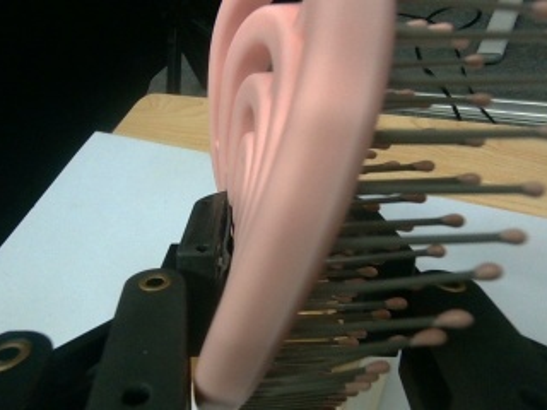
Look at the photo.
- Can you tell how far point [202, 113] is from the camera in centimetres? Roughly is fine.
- 46 cm
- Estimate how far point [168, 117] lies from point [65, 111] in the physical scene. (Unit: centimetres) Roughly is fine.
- 68 cm
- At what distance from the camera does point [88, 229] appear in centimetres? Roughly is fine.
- 37 cm
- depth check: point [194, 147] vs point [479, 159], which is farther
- point [194, 147]
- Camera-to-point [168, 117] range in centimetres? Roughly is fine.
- 48 cm
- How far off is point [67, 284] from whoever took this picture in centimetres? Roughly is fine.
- 34 cm
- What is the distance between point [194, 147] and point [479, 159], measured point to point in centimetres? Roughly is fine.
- 28 cm
